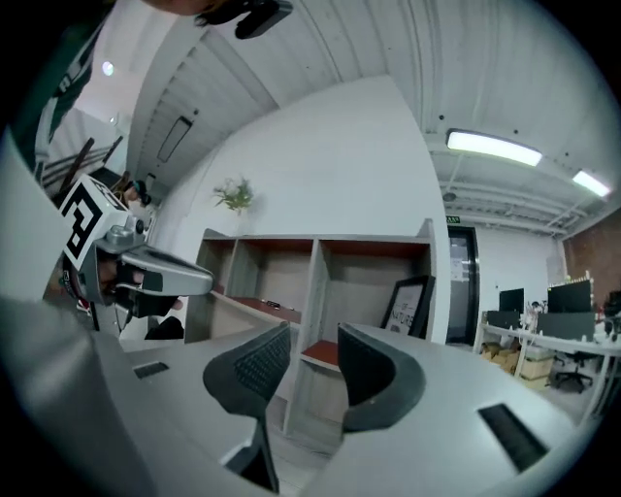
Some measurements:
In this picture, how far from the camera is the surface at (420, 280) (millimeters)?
around 260mm
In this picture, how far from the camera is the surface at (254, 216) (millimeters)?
around 738mm
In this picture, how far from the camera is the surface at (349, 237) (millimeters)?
around 344mm
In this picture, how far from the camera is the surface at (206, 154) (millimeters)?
around 1927mm
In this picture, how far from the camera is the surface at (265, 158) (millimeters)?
around 906mm
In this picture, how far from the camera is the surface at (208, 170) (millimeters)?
around 1483mm
